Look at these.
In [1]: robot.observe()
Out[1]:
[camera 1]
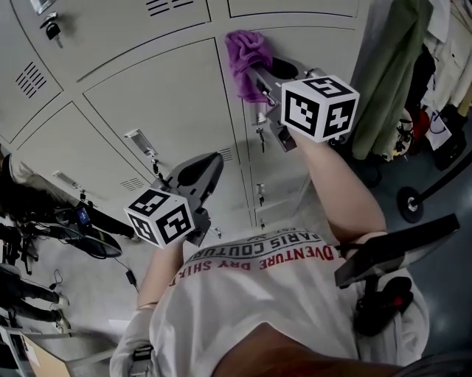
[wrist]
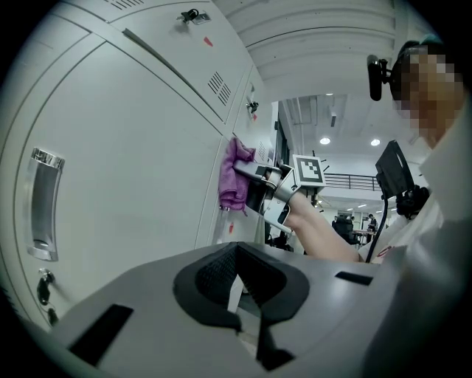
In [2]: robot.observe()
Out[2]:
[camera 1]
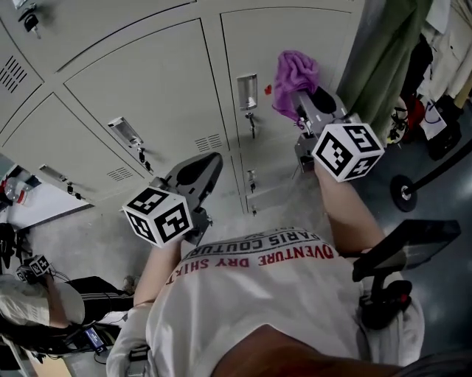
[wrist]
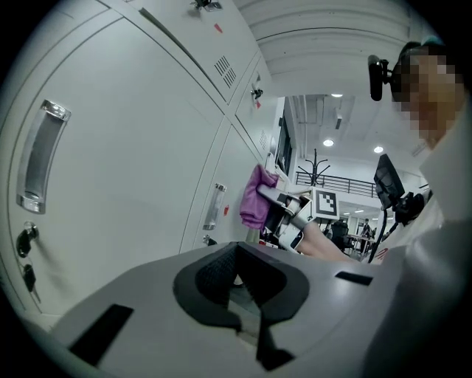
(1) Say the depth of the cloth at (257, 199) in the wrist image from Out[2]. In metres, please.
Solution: 0.27
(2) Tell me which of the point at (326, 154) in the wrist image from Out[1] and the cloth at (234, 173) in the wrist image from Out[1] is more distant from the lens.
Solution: point at (326, 154) in the wrist image from Out[1]
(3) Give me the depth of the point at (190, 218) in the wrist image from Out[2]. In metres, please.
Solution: 0.19
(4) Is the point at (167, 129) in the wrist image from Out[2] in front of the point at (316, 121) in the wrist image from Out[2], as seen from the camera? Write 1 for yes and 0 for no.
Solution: 1
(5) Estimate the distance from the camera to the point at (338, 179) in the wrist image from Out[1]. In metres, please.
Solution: 4.47
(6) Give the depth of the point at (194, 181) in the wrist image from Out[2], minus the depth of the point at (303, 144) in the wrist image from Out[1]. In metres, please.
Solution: -4.79
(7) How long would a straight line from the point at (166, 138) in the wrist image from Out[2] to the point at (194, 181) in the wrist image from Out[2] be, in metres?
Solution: 0.08
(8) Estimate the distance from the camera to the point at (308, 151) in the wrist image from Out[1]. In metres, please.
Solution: 5.25
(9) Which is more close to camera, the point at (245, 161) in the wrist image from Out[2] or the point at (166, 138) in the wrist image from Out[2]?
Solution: point at (166, 138) in the wrist image from Out[2]
